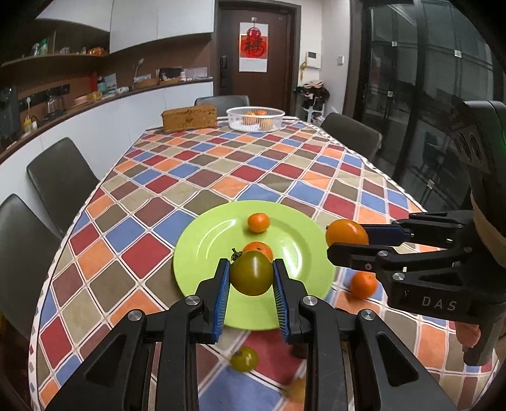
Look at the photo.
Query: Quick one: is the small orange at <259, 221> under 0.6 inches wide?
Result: Nope.
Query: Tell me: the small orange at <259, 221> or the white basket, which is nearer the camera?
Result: The small orange.
